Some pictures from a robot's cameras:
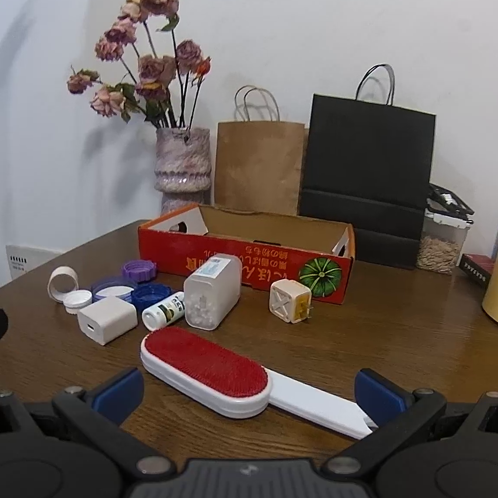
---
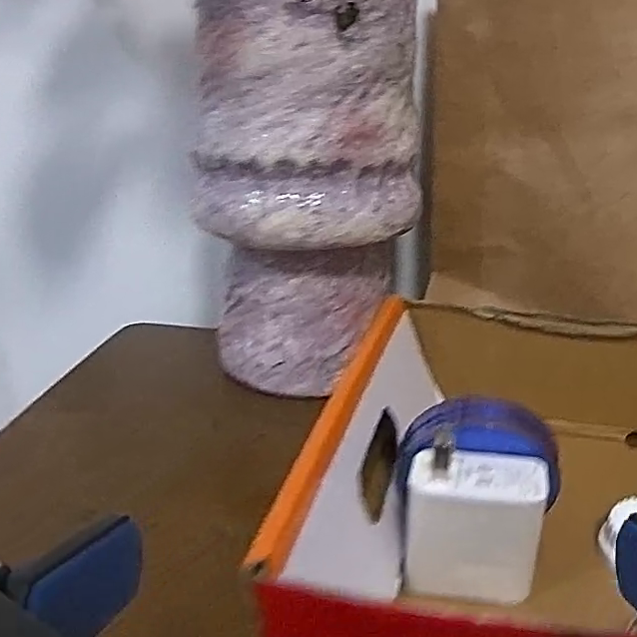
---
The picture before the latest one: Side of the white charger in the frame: left.
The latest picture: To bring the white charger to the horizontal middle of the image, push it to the left.
